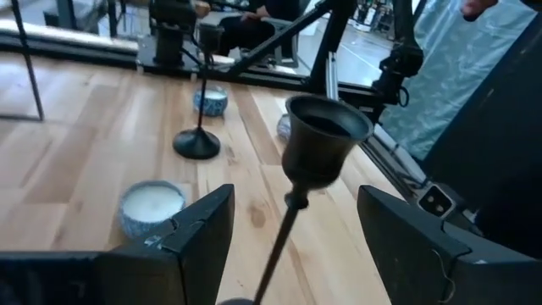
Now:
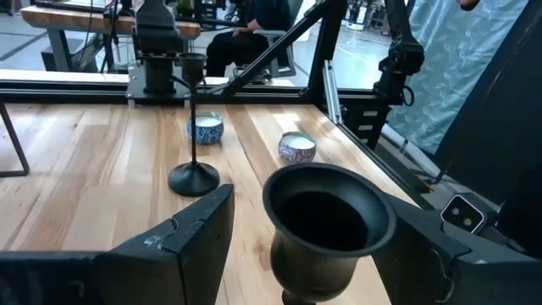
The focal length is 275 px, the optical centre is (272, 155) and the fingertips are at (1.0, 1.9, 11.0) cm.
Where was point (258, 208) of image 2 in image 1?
[255, 176]
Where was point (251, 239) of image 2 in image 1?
[245, 200]
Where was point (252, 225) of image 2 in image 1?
[248, 190]
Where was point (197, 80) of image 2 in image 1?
[211, 52]
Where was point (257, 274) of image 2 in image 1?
[249, 231]
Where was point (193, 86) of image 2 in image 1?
[207, 57]
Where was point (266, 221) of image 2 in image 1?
[261, 188]
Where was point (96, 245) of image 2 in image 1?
[104, 191]
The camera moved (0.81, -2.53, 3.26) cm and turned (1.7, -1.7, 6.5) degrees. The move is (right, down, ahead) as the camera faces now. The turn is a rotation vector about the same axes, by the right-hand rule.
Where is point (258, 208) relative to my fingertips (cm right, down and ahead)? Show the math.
Match in image 1: (255, 176)
Lens distortion: small
Without the rotation = (255, 176) rotated by (-1.7, 1.7, -6.5) degrees = (266, 186)
Disparity in y = 186 - 208 = -22 px
Pixels from centre = 186 - 155 = 31 px
Depth = (focal length * move down - pixels from centre * move ahead) / disparity = (275 * (-2.53) - 31 * 3.26) / (-22) = (-695.75 - 101.06) / (-22) = -796.81 / (-22) = 36.2 cm
Right of the camera = (x - centre x) * depth / focal length = (258 - 272) * 36.2 / 275 = -1.8 cm
Down from the camera = (y - centre y) * depth / focal length = (208 - 155) * 36.2 / 275 = 7.0 cm
From the fingertips = (right, down, depth) - fingertips = (-1.8, 7.0, 36.2) - (1.0, 1.9, 11.0) = (-2.8, 5.1, 25.2) cm
Between the fingers? no
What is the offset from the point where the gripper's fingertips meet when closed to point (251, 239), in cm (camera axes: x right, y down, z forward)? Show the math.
Match in image 1: (245, 200)
Lens distortion: small
Without the rotation = (245, 200) rotated by (-1.7, 1.7, -6.5) degrees = (259, 211)
Disparity in y = 211 - 239 = -28 px
Pixels from centre = 211 - 155 = 56 px
Depth = (focal length * move down - pixels from centre * move ahead) / disparity = (275 * (-2.53) - 56 * 3.26) / (-28) = (-695.75 - 182.56) / (-28) = -878.31 / (-28) = 31.4 cm
Right of the camera = (x - centre x) * depth / focal length = (251 - 272) * 31.4 / 275 = -2.4 cm
Down from the camera = (y - centre y) * depth / focal length = (239 - 155) * 31.4 / 275 = 9.6 cm
From the fingertips = (right, down, depth) - fingertips = (-2.4, 9.6, 31.4) - (1.0, 1.9, 11.0) = (-3.4, 7.7, 20.4) cm
Between the fingers? no
